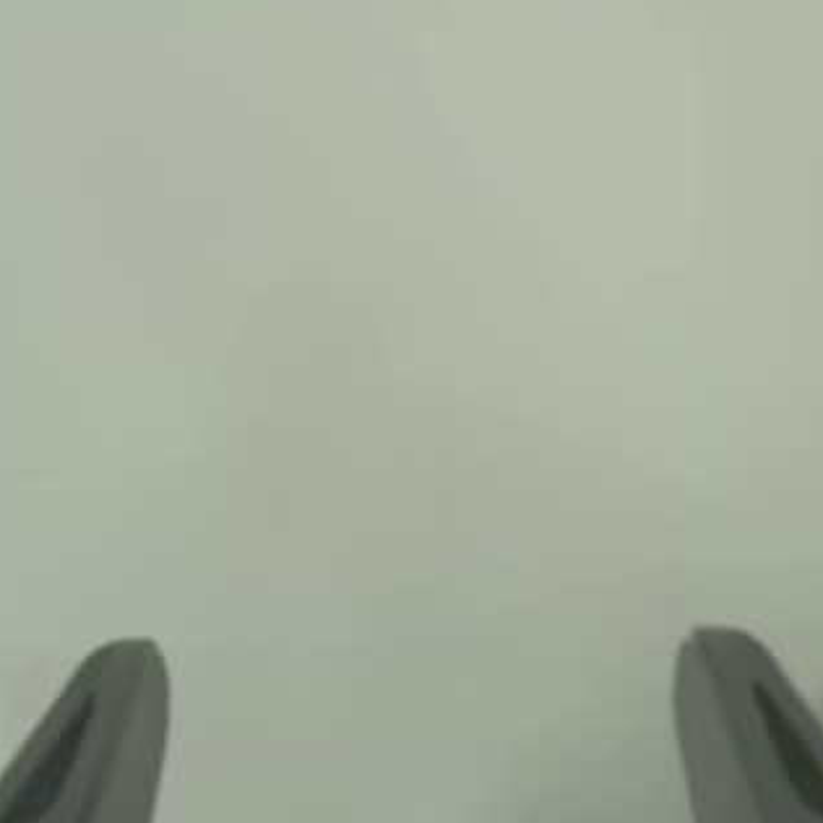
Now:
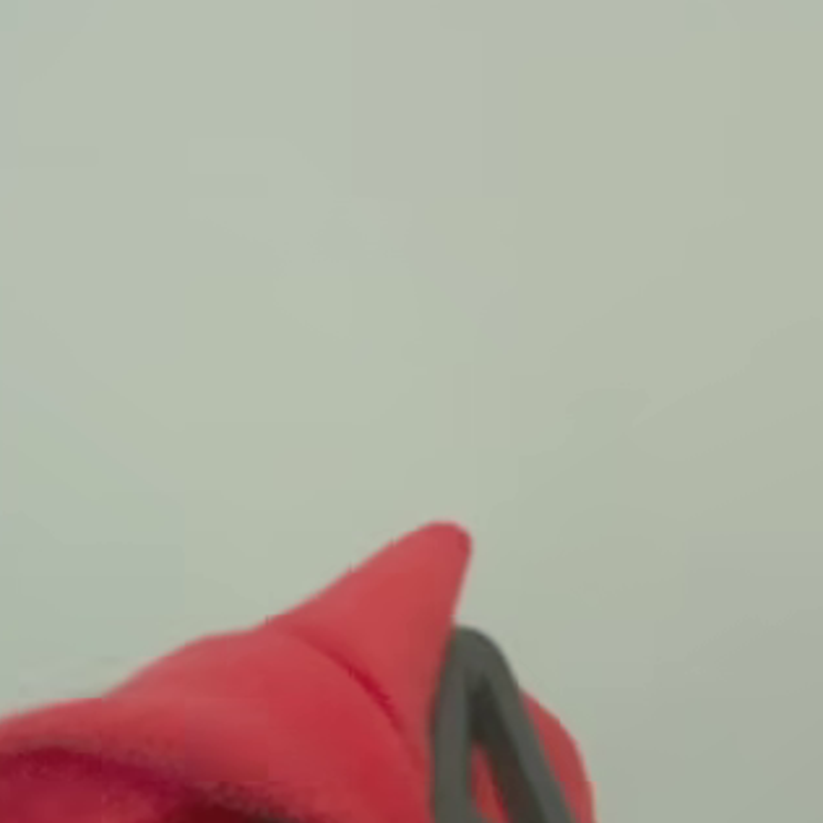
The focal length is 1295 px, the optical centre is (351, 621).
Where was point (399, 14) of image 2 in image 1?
out of view
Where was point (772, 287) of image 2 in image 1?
out of view
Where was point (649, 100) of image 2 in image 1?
out of view
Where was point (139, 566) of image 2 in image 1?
out of view
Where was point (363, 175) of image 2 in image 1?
out of view
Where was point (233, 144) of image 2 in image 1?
out of view
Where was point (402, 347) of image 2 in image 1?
out of view
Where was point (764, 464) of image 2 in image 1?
out of view
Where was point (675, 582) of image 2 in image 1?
out of view
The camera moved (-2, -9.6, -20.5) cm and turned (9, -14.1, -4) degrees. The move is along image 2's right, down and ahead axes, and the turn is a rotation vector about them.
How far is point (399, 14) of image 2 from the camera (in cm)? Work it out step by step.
In image 1: out of view, so can't triangulate
Estimated depth ≈ 42.9 cm
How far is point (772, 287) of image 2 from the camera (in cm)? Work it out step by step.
In image 1: out of view, so can't triangulate
Estimated depth ≈ 42.4 cm
